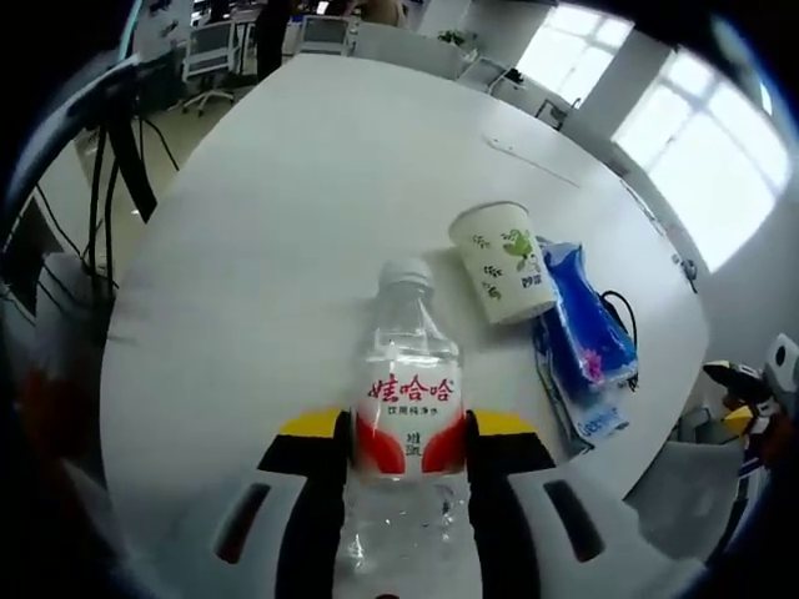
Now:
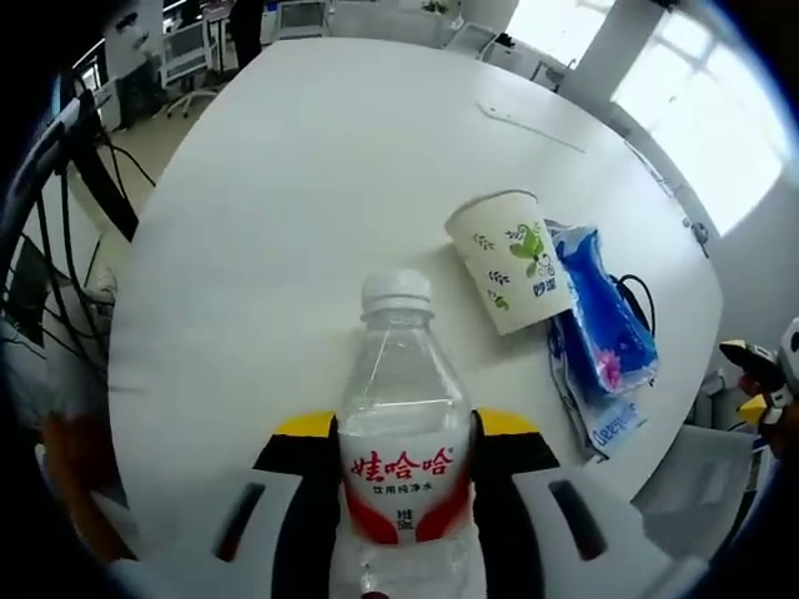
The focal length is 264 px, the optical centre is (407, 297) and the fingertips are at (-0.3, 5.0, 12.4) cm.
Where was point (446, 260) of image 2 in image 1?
[447, 261]
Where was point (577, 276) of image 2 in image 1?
[562, 283]
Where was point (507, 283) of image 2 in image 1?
[500, 276]
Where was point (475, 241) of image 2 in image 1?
[473, 241]
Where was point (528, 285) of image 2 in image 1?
[518, 277]
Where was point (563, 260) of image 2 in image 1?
[550, 269]
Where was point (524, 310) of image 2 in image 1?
[514, 299]
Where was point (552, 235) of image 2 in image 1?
[541, 247]
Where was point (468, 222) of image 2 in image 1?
[468, 225]
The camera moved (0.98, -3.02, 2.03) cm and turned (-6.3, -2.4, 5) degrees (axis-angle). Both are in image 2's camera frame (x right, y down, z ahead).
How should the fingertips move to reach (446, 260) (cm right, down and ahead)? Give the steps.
In image 1: (447, 261)
Lens distortion: small
Without the rotation = (447, 261) rotated by (6.3, 2.4, -5) degrees = (455, 227)
Parallax in y = 227 - 260 = -33 px
Pixels from centre = 227 - 297 = -70 px
Depth = (focal length * move down - pixels from centre * move ahead) / parallax = (264 * (-3.02) - (-70) * 2.03) / (-33) = (-797.28 - (-142.1)) / (-33) = -655.18 / (-33) = 19.9 cm
Right of the camera = (x - centre x) * depth / focal length = (446 - 407) * 19.9 / 264 = 2.9 cm
Down from the camera = (y - centre y) * depth / focal length = (260 - 297) * 19.9 / 264 = -2.8 cm
From the fingertips = (right, down, depth) - fingertips = (2.9, -2.8, 19.9) - (-0.3, 5.0, 12.4) = (3.2, -7.8, 7.5) cm
If I closed now, would that point be between the fingertips? no
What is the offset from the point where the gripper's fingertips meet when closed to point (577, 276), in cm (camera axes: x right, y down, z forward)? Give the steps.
In image 1: (562, 283)
Lens distortion: large, but it has little effect on this depth
Without the rotation = (562, 283) rotated by (6.3, 2.4, -5) degrees = (577, 238)
Parallax in y = 238 - 276 = -38 px
Pixels from centre = 238 - 297 = -59 px
Depth = (focal length * move down - pixels from centre * move ahead) / parallax = (264 * (-3.02) - (-59) * 2.03) / (-38) = (-797.28 - (-119.77)) / (-38) = -677.51 / (-38) = 17.8 cm
Right of the camera ~ 13.5 cm
Down from the camera ~ -1.7 cm
From the fingertips = (right, down, depth) - fingertips = (13.5, -1.7, 17.8) - (-0.3, 5.0, 12.4) = (13.8, -6.7, 5.4) cm
If I closed now, would that point be between the fingertips? no
